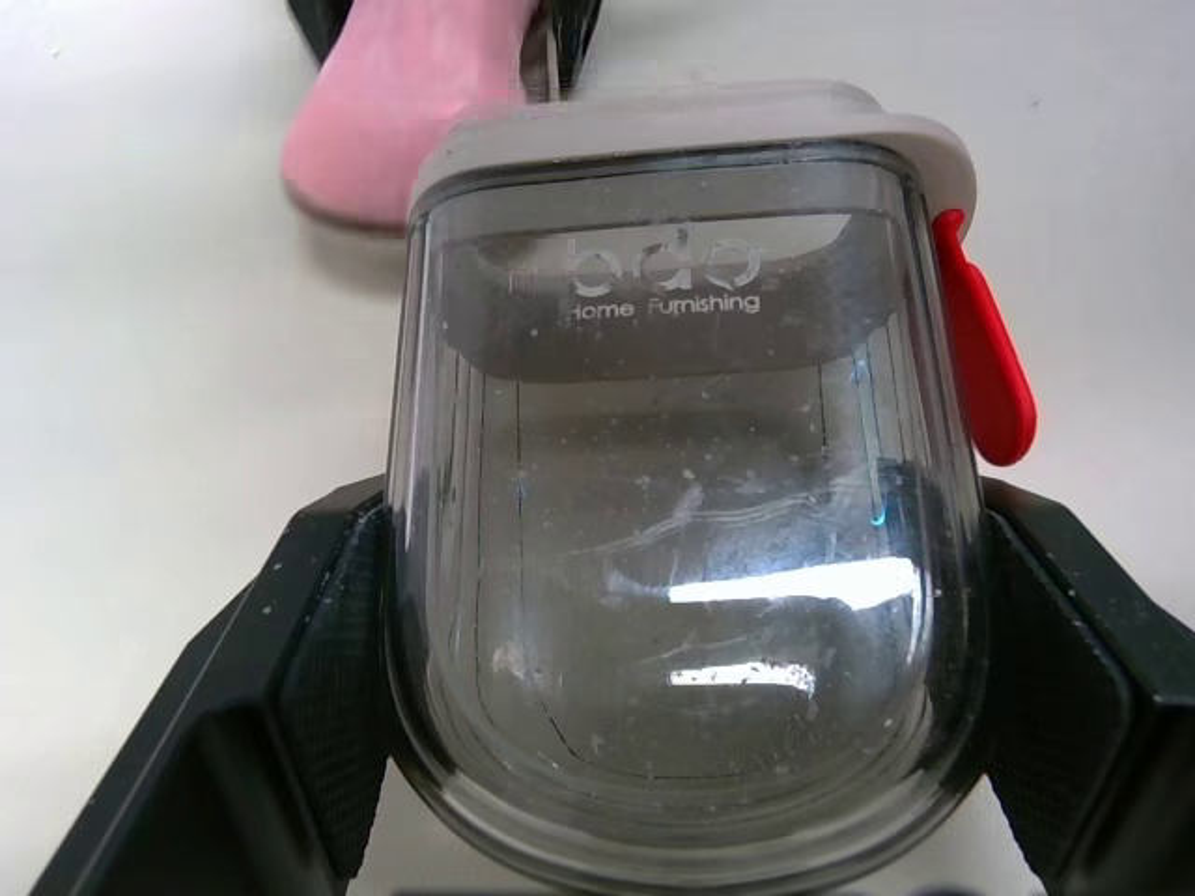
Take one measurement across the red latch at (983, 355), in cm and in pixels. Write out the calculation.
True size ≈ 3.3 cm
Edges: (941, 214), (1015, 461)
Size in pixels = √((1015 − 941)² + (461 − 214)²) = 258 px
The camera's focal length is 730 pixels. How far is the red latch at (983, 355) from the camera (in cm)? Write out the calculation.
Distance from the camera = focal length × true size ÷ size in pixels = 730 × 3.3 ÷ 258 = 9.3 cm
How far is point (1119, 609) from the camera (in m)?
0.06
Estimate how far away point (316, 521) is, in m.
0.08
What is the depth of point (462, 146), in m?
0.09
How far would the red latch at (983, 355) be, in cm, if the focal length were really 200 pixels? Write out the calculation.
Distance from the camera = focal length × true size ÷ size in pixels = 200 × 3.3 ÷ 258 = 2.6 cm
